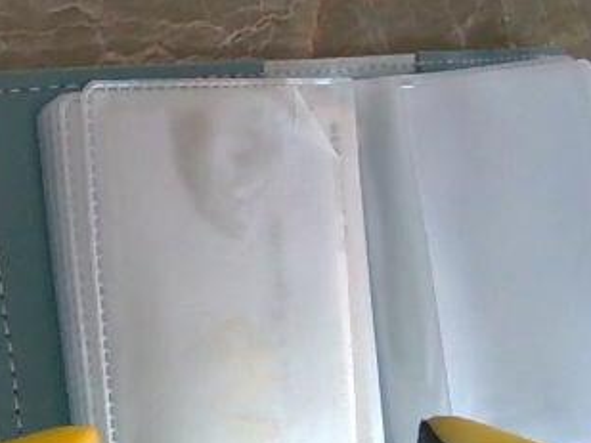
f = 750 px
What's the distance from my viewpoint to the spot at pixel <429, 136>? Tell me briefly.

Roughly 16.2 centimetres from the viewpoint.

Is the distance from the camera to the spot at pixel <502, 170> smaller than the distance from the camera to the spot at pixel <163, 283>? True or false?

False.

Guess how far the spot at pixel <182, 27> is from the lens. Tell me briefly.

It's 13.6 centimetres away.

How far away does the spot at pixel <173, 352> sit from the point where this was shot? Tell me briefly.

It's roughly 12.0 centimetres from the lens.

What is the direct line distance between the spot at pixel <163, 283> and the spot at pixel <182, 27>? Tell me briefly.

I'd say 4.9 centimetres.

